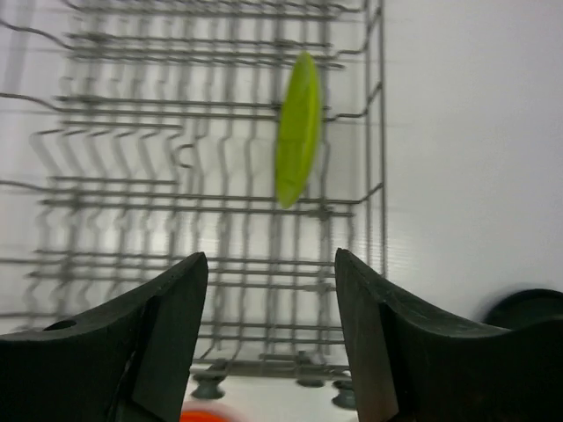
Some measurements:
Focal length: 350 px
1. If I'm looking through this camera, how far away is point (369,284)?
[A] 10.2 centimeters [B] 43.0 centimeters [C] 20.9 centimeters
[A] 10.2 centimeters
2. What depth does the camera see point (157,337) at?
[A] 5.6 centimeters [B] 14.2 centimeters [C] 8.9 centimeters
[C] 8.9 centimeters
3. Along the viewing direction, how far away is point (272,336)?
[A] 18.1 centimeters [B] 4.2 centimeters [C] 8.7 centimeters [D] 37.5 centimeters
[D] 37.5 centimeters
4. Find the distance between point (279,170) and the camera.
[A] 8.8 centimeters [B] 37.4 centimeters [C] 18.2 centimeters [D] 4.3 centimeters
[B] 37.4 centimeters
5. Guess how far point (106,159) is from the lens.
[A] 41.0 centimeters [B] 29.0 centimeters
[A] 41.0 centimeters
6. how far away is point (292,217) from the camera in this shot
[A] 19.1 centimeters [B] 39.6 centimeters
[B] 39.6 centimeters
